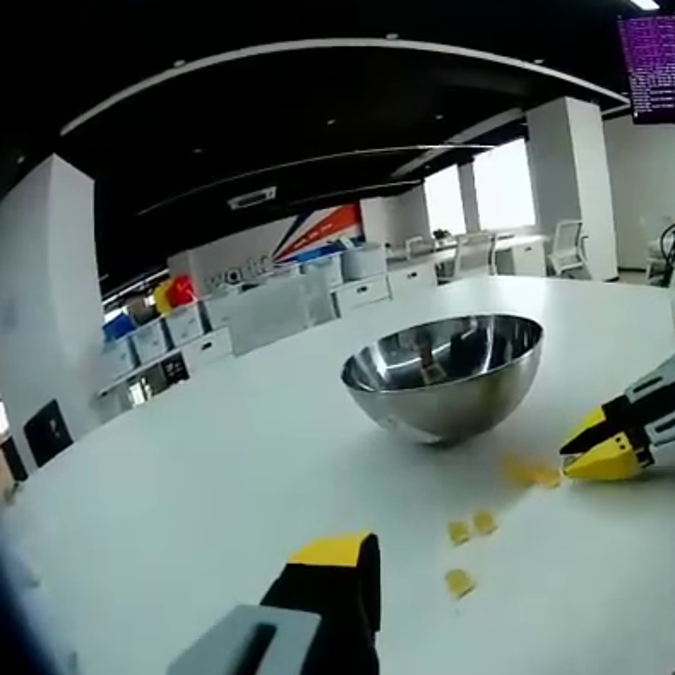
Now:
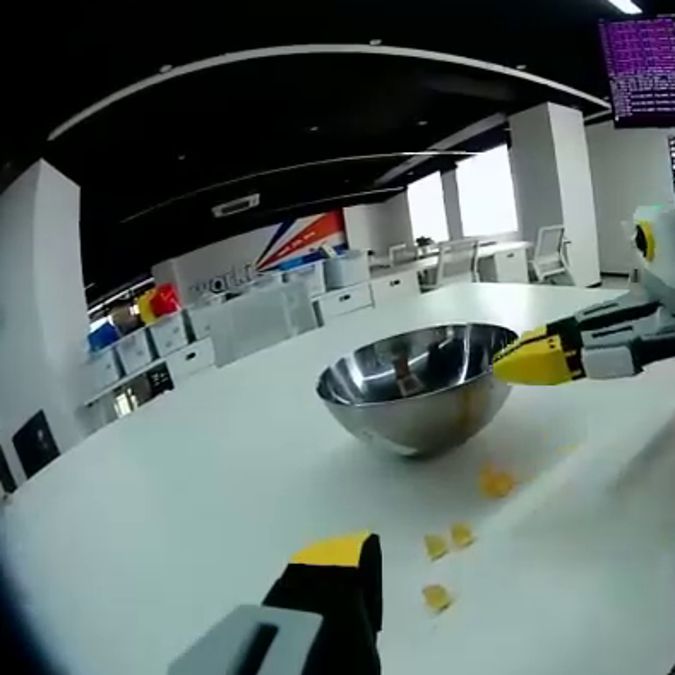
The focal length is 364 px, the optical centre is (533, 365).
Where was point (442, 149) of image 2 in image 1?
[459, 143]
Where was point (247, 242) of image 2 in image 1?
[263, 234]
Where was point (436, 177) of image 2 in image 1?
[452, 170]
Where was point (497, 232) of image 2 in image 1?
[515, 225]
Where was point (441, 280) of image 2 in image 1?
[458, 272]
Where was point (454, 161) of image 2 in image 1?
[471, 155]
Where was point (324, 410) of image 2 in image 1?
[348, 397]
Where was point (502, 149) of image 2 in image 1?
[519, 143]
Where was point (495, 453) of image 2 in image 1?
[518, 441]
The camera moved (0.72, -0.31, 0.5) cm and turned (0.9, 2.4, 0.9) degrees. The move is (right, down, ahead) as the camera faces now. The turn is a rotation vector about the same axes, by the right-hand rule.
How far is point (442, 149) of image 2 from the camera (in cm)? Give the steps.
Match in image 1: (459, 143)
Lens distortion: too large to triangulate
Depth by eye ≈ 492.7 cm
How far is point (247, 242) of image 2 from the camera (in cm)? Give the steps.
Match in image 1: (263, 234)
Lens distortion: too large to triangulate
Depth by eye ≈ 561.5 cm
